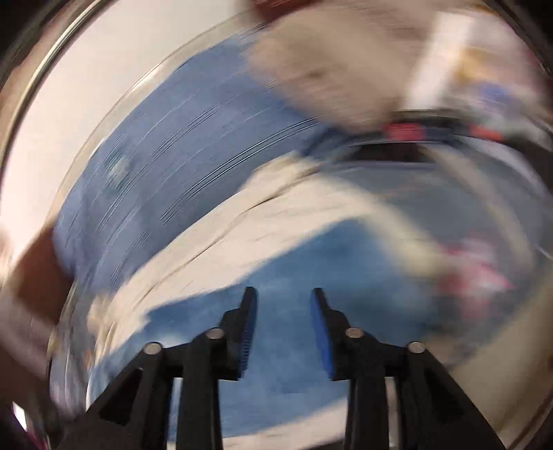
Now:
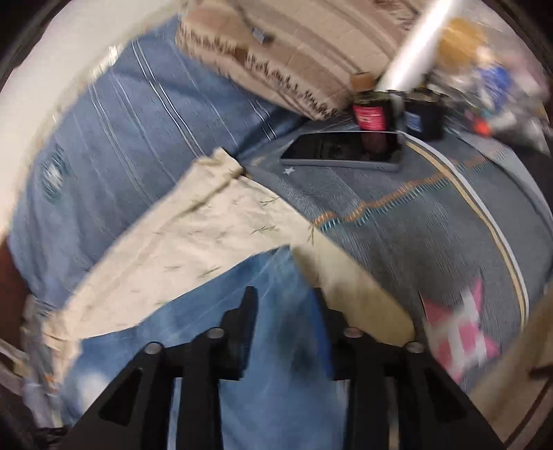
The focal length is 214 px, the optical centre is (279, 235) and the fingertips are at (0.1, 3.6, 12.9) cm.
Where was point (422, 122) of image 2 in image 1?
[441, 133]
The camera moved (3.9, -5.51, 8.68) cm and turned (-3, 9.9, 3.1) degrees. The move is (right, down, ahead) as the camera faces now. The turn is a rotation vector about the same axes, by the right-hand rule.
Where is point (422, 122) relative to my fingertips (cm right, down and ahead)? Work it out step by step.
In image 1: (441, 133)
Lens distortion: too large to triangulate
Depth ≈ 18.6 cm
Right of the camera ≈ 17.0 cm
Down from the camera ≈ -13.4 cm
Offset = (right, down, depth) − fingertips = (17.0, -13.4, 18.6) − (0.1, 3.6, 12.9) = (16.9, -17.0, 5.7) cm
Between the fingers? no
